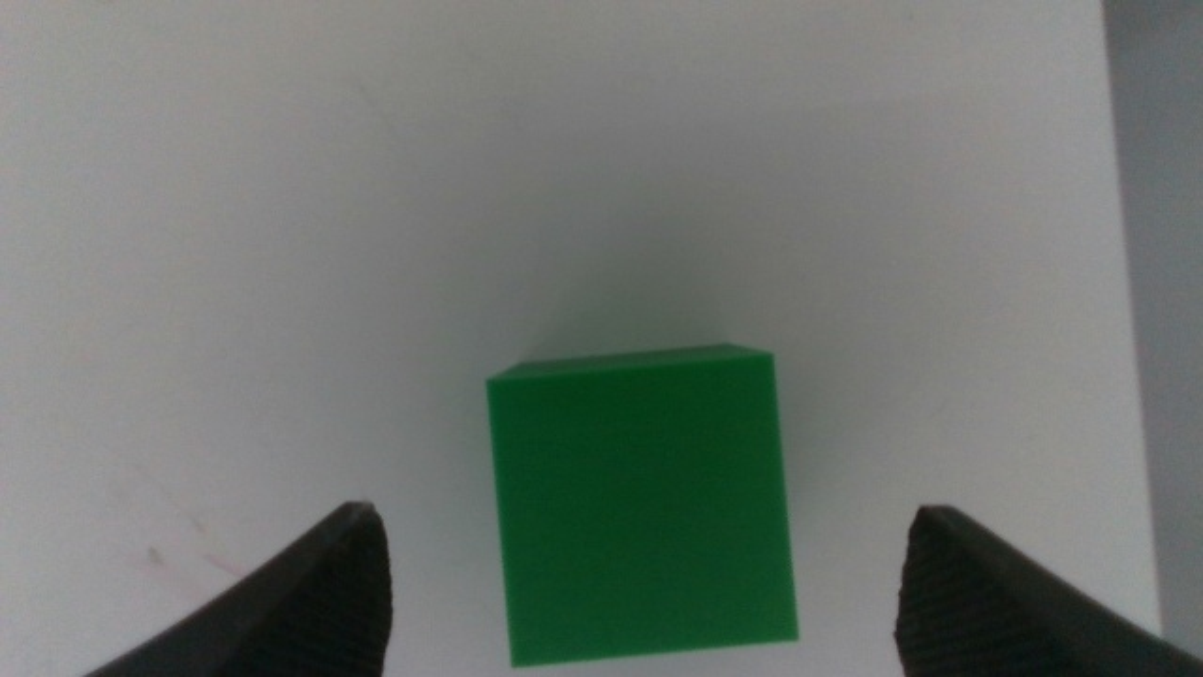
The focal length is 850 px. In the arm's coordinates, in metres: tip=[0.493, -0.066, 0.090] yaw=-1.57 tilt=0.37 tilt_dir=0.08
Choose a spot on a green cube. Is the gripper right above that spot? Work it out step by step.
Green cube: at (649, 572)
Where the gripper would land: (645, 523)
Error right in the image ~ 0.001 m
Error up in the image ~ -0.009 m
Image right, in the arm's axes = (cos(yaw), sin(yaw)) = (cos(-1.57), sin(-1.57)) = (0.001, -1.000)
Image up, in the arm's axes = (-sin(yaw), cos(yaw)) = (1.000, 0.001)
Move = error right * image right + error up * image up = 0.001 * (0.001, -1.000) + (-0.009) * (1.000, 0.001) = (-0.009, -0.001) m
New position = tip + move = (0.493, -0.066) + (-0.009, -0.001) = (0.484, -0.067) m
Distance to move = sqrt((-0.009)**2 + (-0.001)**2) = 0.009 m
Lined up (within 0.02 m)? 0.009 < 0.02, so yes
